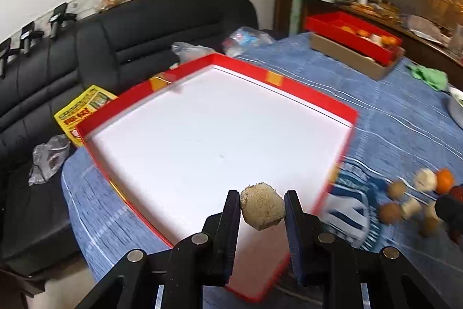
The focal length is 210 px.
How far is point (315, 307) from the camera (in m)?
0.13
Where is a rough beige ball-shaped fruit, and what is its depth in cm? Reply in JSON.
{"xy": [263, 211], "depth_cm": 11.2}
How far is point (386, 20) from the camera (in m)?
0.75
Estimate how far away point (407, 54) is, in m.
0.69
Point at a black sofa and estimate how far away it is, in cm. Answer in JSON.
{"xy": [117, 41], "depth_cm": 76.9}
